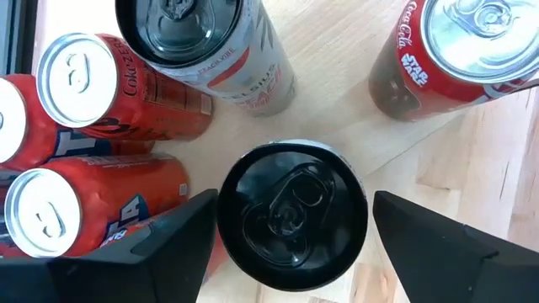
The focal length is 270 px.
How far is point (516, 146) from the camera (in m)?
0.257
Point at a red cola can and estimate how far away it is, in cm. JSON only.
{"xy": [77, 198], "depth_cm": 15.6}
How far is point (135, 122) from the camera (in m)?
0.167
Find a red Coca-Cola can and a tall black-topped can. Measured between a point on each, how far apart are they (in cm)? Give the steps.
Red Coca-Cola can: at (107, 97), depth ~ 14.9 cm
Tall black-topped can: at (206, 40), depth ~ 10.5 cm
Gap in the image plane ~ 6.7 cm
Depth gap = 14.9 - 10.5 = 4.4 cm
Total distance = sqrt(gap in the image plane**2 + depth gap**2) = sqrt(6.7**2 + 4.4**2) = 8.0 cm
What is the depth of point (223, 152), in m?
0.267
